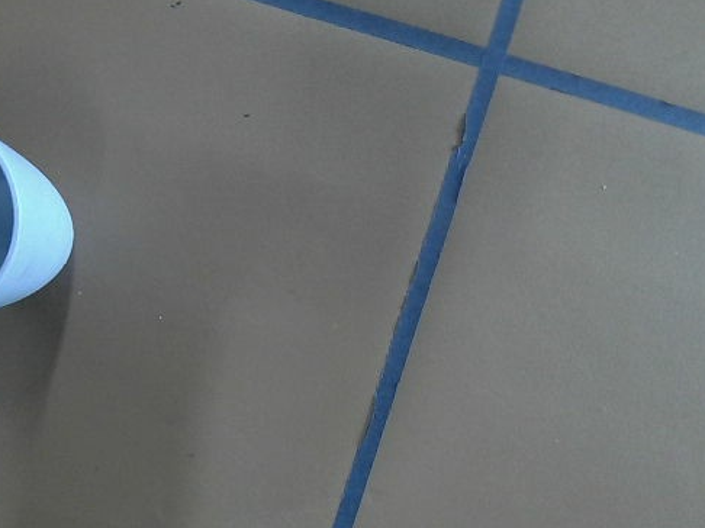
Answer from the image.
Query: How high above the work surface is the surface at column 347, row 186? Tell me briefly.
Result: Its height is 0.0 cm.
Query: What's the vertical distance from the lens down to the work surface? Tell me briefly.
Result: It's 34.2 cm up.
